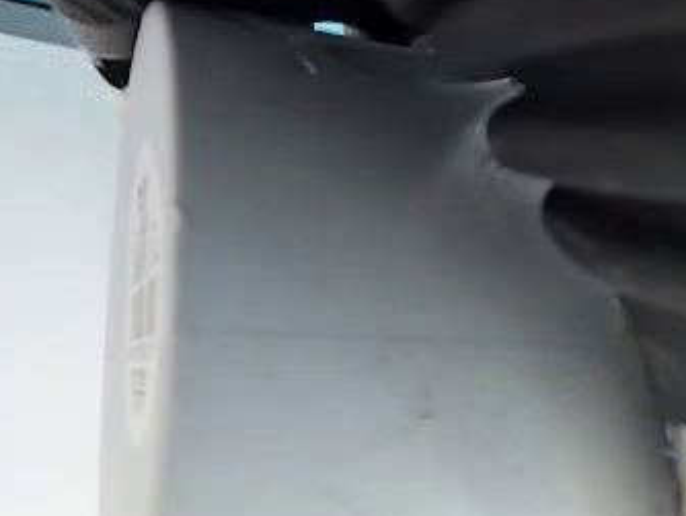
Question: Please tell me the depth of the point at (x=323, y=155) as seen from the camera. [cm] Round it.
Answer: 7

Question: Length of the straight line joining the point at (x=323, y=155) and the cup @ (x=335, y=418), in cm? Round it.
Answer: 3

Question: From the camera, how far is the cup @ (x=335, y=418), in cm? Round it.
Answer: 7

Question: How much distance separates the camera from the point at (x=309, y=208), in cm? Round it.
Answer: 7

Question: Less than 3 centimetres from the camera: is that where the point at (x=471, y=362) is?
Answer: nope

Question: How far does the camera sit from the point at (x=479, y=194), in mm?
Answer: 76

